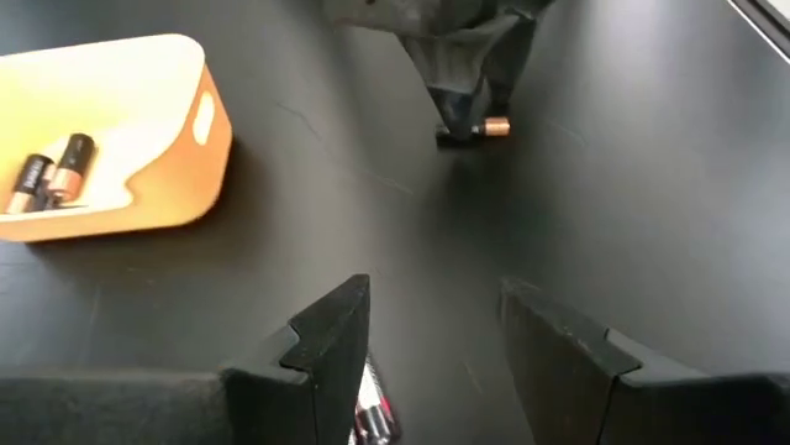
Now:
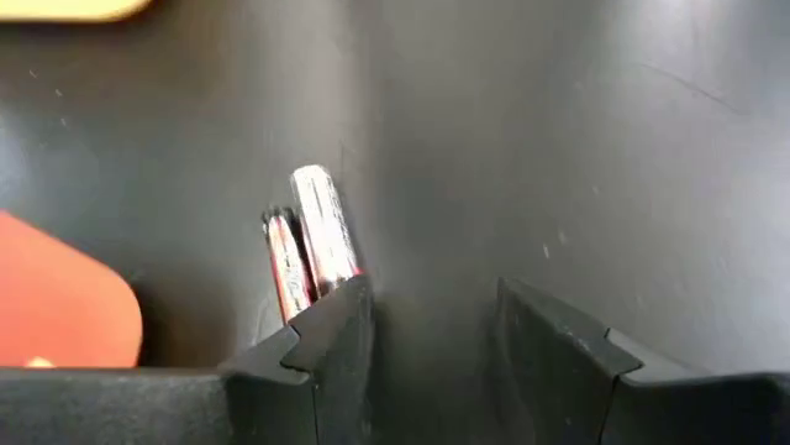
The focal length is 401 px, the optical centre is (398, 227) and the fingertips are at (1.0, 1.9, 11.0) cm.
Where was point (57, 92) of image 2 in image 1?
[149, 280]
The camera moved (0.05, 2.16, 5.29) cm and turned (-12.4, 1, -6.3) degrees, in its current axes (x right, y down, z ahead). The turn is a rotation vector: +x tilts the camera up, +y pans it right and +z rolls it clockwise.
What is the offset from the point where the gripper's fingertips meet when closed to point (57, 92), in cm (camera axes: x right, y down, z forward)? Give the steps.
In image 1: (149, 280)
Lens distortion: small
Without the rotation = (149, 280) rotated by (12.4, -1, 6.3) degrees = (139, 165)
Disparity in x = 139 - 57 = 82 px
Pixels from centre = 139 - 398 = -259 px
Depth = (focal length * move right - pixels from centre * move ahead) / disparity = (401 * 0.05 - (-259) * 5.29) / 82 = (20.05 - (-1370.11)) / 82 = 1390.16 / 82 = 17.0 cm
Right of the camera ≈ -14.7 cm
Down from the camera ≈ -5.8 cm
Offset = (right, down, depth) - fingertips = (-14.7, -5.8, 17.0) - (1.0, 1.9, 11.0) = (-15.7, -7.7, 6.0) cm
Is that point where the fingertips would close? no
